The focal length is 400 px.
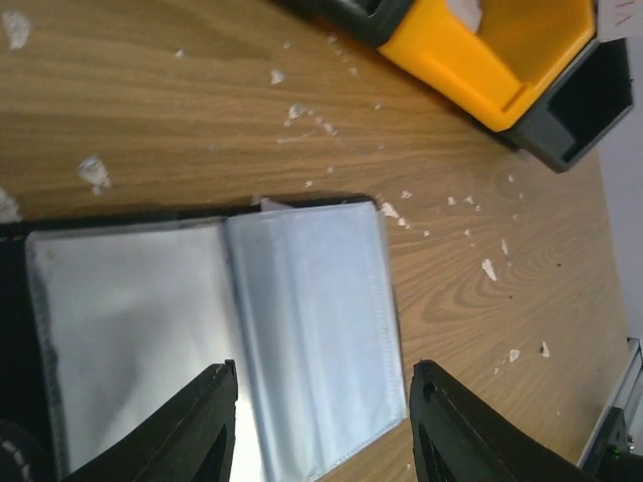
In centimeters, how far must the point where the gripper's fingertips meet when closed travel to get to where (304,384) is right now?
4.6

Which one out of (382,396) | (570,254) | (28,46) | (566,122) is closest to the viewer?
(28,46)

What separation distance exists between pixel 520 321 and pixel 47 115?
1.042 feet

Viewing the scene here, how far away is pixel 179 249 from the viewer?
12.3cm

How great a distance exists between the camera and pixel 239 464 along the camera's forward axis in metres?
0.12

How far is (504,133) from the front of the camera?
24.5cm

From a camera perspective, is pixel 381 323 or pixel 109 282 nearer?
pixel 109 282

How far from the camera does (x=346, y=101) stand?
0.611 feet

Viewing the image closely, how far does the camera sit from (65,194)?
0.10m

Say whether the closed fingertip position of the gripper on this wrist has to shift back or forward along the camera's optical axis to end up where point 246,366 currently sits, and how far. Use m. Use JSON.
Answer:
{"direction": "forward", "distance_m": 0.036}

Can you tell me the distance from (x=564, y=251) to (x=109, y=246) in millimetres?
423

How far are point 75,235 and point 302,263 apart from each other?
71mm

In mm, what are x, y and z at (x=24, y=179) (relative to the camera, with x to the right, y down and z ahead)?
(-74, -17, 98)

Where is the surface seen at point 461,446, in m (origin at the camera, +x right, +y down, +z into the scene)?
(0.024, 0.035, 0.067)

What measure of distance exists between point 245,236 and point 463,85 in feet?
0.46

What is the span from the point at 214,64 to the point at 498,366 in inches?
10.02

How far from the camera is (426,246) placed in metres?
0.22

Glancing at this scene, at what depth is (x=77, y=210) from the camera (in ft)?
0.35

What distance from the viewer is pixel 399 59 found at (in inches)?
6.70

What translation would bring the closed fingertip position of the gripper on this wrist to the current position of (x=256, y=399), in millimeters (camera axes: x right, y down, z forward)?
(-22, 17, 35)

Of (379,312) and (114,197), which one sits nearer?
(114,197)

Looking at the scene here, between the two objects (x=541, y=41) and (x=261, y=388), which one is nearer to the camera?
(x=261, y=388)

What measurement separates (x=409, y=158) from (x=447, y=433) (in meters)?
0.17

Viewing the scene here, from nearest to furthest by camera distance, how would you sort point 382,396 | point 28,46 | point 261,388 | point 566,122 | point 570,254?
point 28,46 → point 261,388 → point 382,396 → point 566,122 → point 570,254

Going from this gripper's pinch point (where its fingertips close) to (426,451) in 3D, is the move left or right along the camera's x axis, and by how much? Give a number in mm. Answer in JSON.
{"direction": "right", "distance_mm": 23}

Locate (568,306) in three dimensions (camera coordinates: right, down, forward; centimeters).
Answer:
(24.7, 6.1, 38.9)

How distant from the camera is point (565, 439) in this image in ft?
1.14
